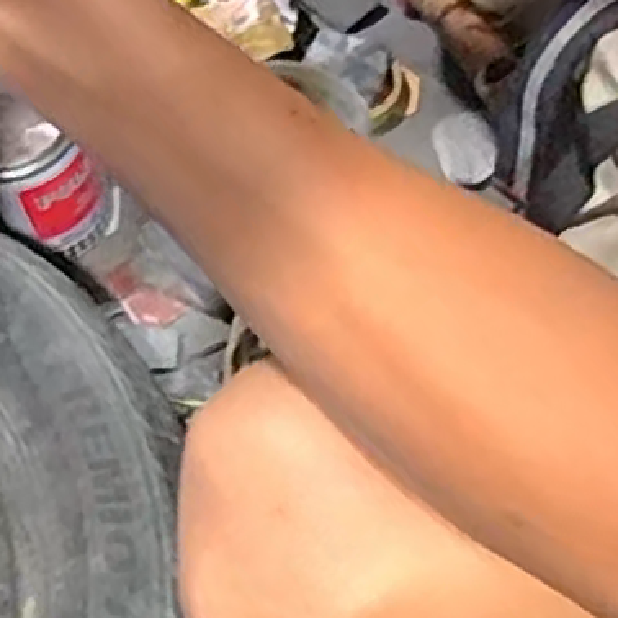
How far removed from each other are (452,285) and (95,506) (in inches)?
13.25

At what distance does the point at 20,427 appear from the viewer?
57.4cm

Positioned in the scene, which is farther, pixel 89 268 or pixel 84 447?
pixel 89 268

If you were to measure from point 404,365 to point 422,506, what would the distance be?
0.047 m

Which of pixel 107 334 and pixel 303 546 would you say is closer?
pixel 303 546

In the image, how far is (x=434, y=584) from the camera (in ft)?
0.882

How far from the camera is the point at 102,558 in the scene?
1.705ft

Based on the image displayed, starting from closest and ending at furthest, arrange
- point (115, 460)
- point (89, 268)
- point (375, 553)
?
point (375, 553) < point (115, 460) < point (89, 268)

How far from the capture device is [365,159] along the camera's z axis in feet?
0.837

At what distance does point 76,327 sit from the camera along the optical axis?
58.9 centimetres

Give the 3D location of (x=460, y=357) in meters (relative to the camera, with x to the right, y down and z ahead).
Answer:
(0.035, 0.011, 0.239)

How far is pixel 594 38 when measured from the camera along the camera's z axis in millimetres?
474

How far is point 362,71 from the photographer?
2.734 ft

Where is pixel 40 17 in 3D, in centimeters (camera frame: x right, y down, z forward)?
(-7.2, -7.8, 26.7)

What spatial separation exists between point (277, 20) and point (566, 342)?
2.141 feet

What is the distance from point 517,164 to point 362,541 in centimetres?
35.9

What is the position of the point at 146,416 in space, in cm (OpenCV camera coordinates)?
(-9.0, 5.9, 56.9)

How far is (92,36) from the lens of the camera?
26.4 centimetres

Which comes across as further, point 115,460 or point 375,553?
point 115,460

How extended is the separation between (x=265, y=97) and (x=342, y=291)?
0.177 ft

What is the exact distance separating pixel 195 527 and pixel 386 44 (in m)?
0.631

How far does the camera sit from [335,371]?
25.1 centimetres

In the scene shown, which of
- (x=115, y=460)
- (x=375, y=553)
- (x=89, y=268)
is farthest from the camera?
(x=89, y=268)
